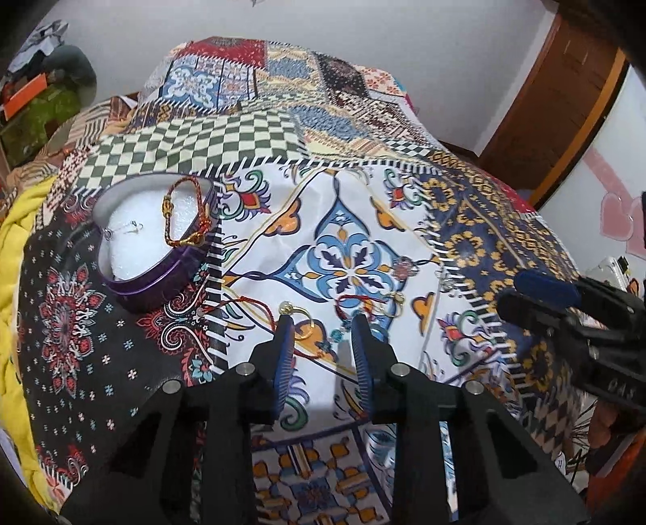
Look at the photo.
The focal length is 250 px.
- How far into the scene is the point at [440, 70], counting from the camera?
Options: 118.0 cm | 60.8 cm | 31.3 cm
- 118.0 cm
- Work out how far the point at [448, 393] is from the point at [460, 438].
Options: 1.7 cm | 3.3 cm
- 1.7 cm
- Judging from the image, how far is the point at [503, 396] from the point at [152, 351]?
Options: 6.1 cm | 24.0 cm | 9.6 cm | 15.2 cm
- 24.0 cm
- The point at [460, 438] is how far from the camera?
Options: 5.1 cm | 8.9 cm
- 5.1 cm
- What depth would a depth sensor at the camera report for the point at [499, 386]?
Options: 6.3 cm | 13.6 cm | 29.5 cm
- 13.6 cm
- whether the point at [204, 96] is farther from the viewer than the point at [448, 393]
Options: No | Yes
- Yes
